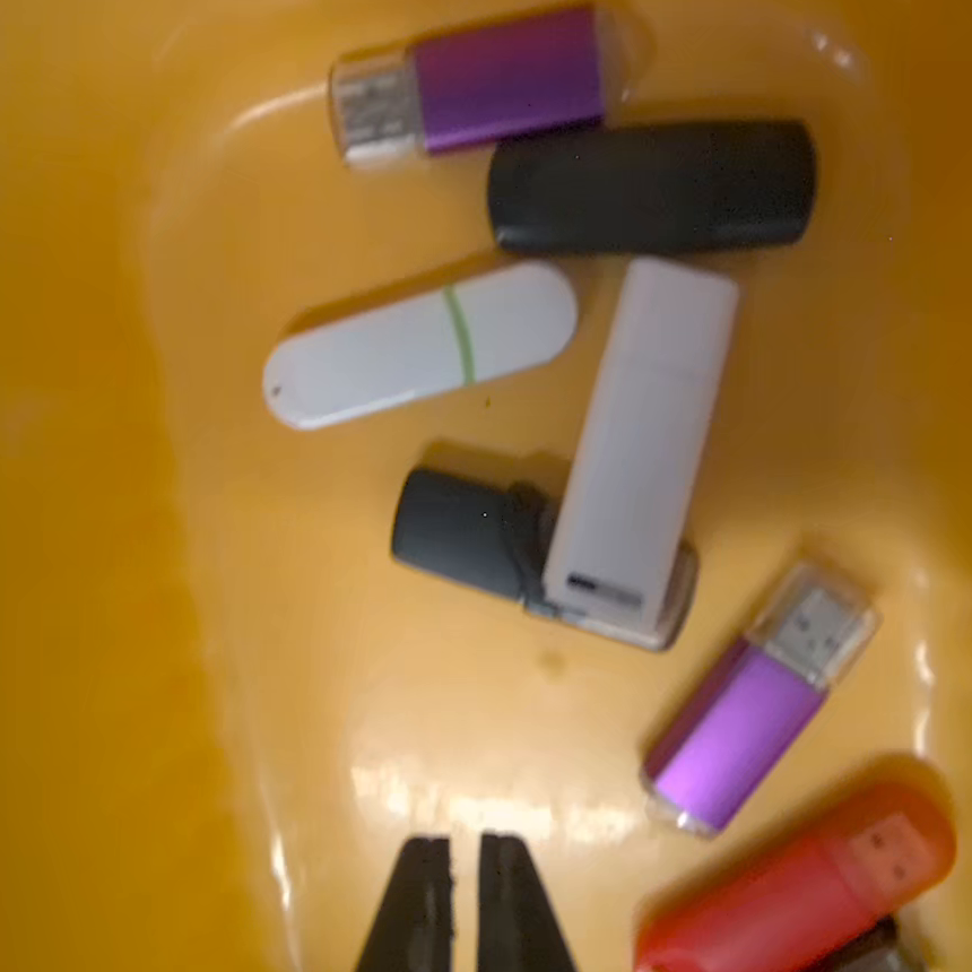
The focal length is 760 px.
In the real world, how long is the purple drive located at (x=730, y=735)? 2 inches
